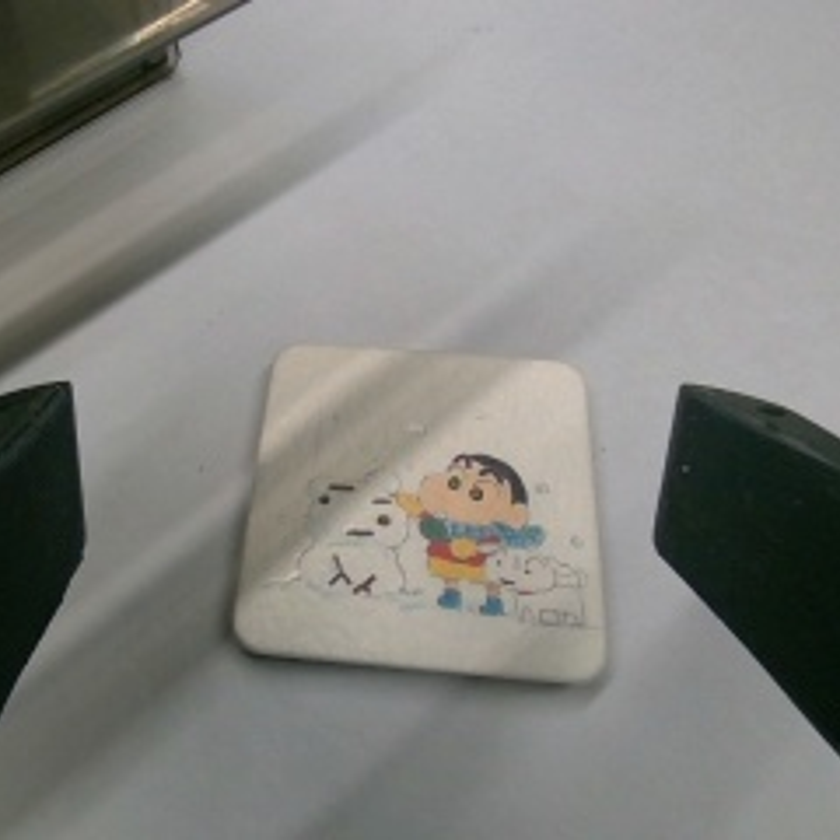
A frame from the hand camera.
From the look of it, the cartoon card is 0.129 m from the camera.
In reality, the cartoon card is 0.059 m wide.
